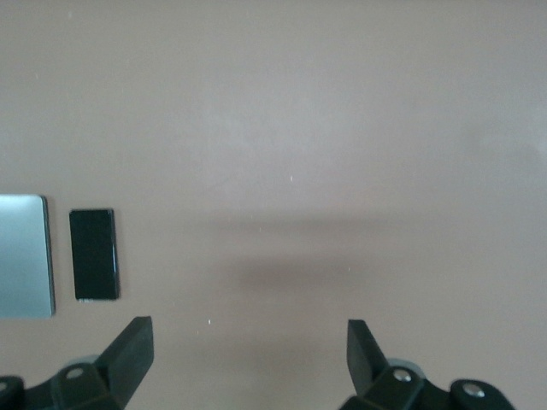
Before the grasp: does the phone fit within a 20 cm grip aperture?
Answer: yes
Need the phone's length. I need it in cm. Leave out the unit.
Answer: 15.7
